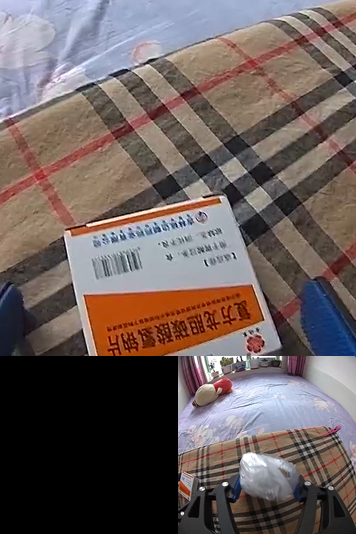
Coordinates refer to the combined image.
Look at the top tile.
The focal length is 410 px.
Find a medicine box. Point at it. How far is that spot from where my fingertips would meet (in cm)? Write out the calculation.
Where the fingertips would meet: pixel (163, 284), depth ~ 13.1 cm
Medicine box: pixel (169, 301), depth ~ 10.8 cm
Ahead = object depth - fingertip depth = 10.8 - 13.1 = -2.3 cm
Right of the fingertips ~ 0.2 cm
Down from the fingertips ~ -0.1 cm
Total distance = sqrt(ahead**2 + right**2 + down**2) = sqrt((-2.3)**2 + 0.2**2 + (-0.1)**2) = 2.3 cm
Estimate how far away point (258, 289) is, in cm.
11.0
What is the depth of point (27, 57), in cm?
49.6
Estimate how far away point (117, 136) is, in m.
0.150
